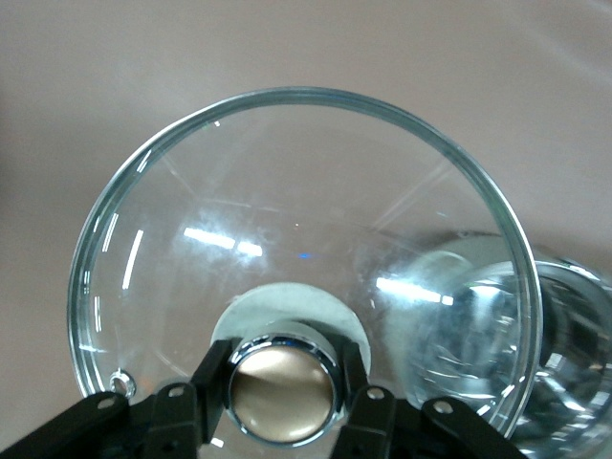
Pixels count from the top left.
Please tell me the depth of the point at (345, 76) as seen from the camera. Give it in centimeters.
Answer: 47.2 centimeters
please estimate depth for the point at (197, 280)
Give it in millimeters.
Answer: 234 millimeters
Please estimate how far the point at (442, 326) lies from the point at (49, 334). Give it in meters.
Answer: 0.587 meters
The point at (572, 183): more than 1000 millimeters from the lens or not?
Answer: no
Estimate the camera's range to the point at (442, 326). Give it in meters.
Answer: 0.256 meters
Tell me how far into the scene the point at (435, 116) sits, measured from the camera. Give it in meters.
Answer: 0.473 meters
